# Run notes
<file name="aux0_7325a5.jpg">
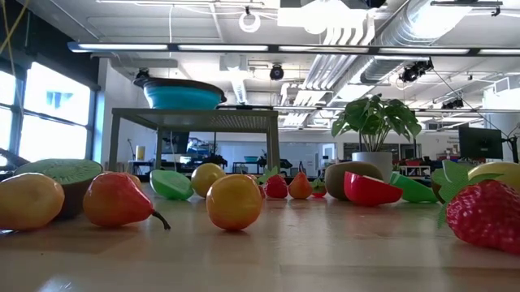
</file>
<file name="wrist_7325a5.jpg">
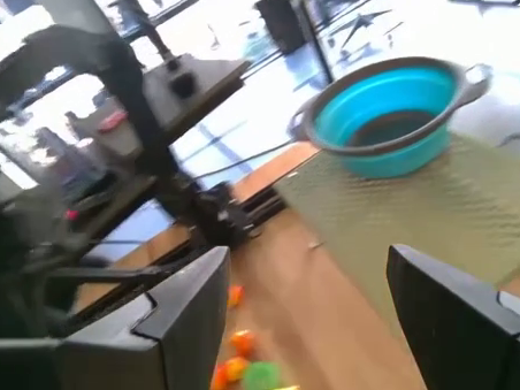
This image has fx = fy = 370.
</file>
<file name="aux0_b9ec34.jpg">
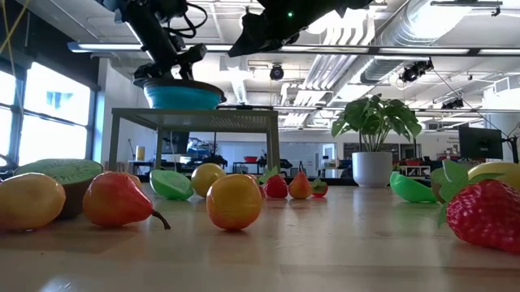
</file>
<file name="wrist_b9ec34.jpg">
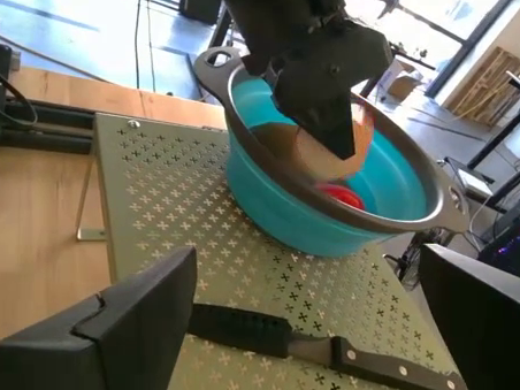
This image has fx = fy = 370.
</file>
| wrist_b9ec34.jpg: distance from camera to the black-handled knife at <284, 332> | 22.4 cm |
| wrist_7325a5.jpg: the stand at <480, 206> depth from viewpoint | 37.5 cm |
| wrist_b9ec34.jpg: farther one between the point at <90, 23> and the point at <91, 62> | the point at <90, 23> |
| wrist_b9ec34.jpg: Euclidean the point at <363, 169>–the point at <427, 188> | 7.2 cm |
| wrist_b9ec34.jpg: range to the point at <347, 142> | 24.8 cm |
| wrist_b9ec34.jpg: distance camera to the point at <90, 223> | 41.2 cm |
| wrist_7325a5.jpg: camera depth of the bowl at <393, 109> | 53.5 cm |
